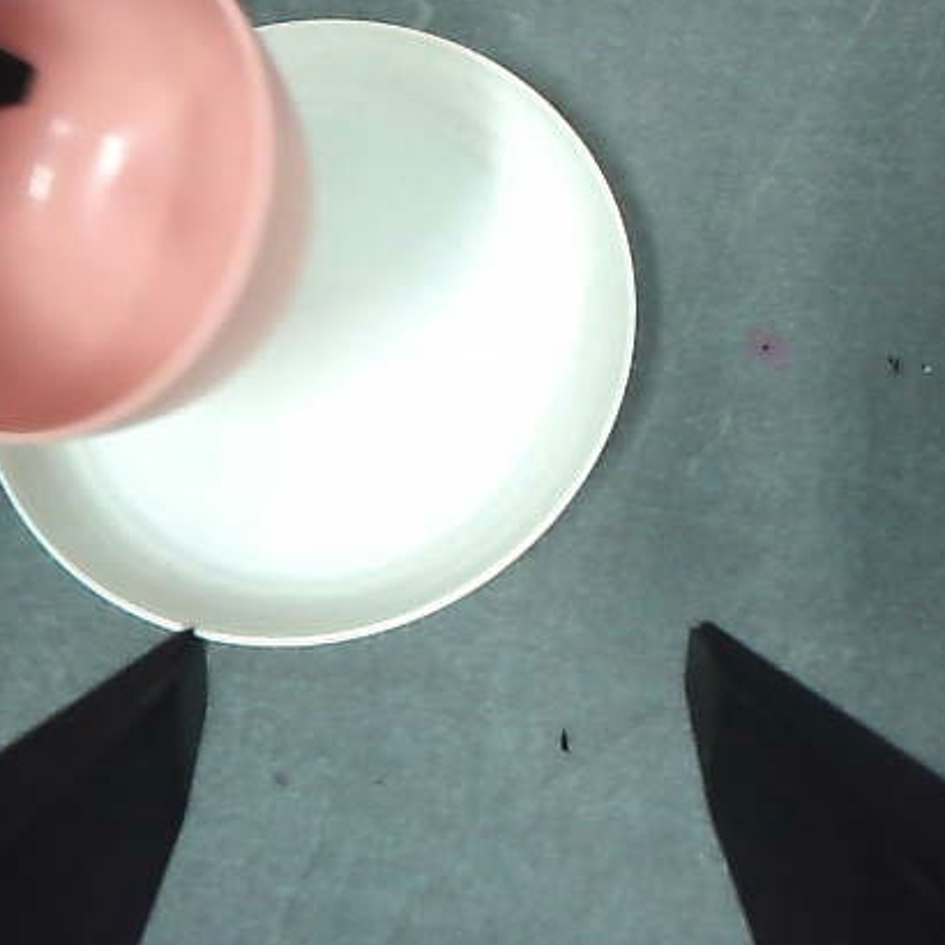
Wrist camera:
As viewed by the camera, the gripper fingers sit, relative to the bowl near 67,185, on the right.
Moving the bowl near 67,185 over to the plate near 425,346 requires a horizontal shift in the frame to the right.
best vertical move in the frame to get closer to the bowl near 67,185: up
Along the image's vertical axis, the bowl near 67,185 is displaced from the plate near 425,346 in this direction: up.
